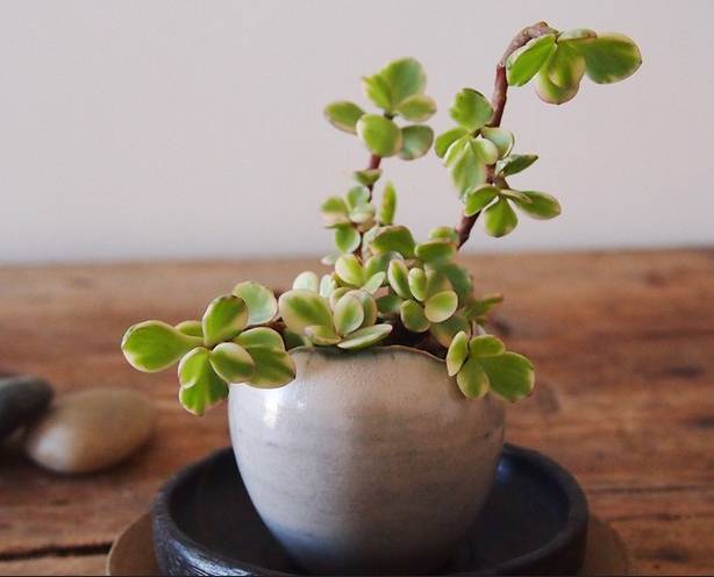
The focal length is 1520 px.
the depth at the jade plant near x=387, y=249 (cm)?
I'd estimate 42.7 cm.
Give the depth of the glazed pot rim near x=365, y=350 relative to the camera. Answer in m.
Approximately 0.410 m.
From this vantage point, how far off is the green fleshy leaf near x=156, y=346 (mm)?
392 mm or so.
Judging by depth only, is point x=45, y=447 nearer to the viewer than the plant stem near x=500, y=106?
No
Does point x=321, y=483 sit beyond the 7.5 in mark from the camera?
Yes
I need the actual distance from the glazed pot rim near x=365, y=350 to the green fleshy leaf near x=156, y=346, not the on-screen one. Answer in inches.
Best guess: 2.2 in.
